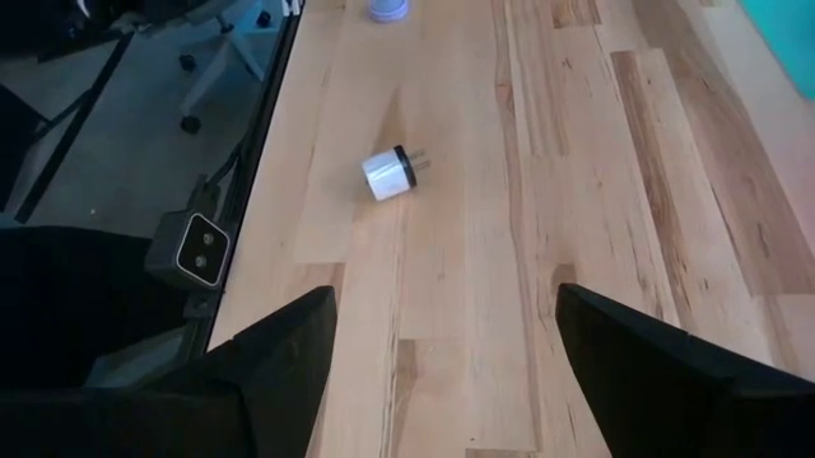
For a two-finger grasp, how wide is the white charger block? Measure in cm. 3.4 centimeters.
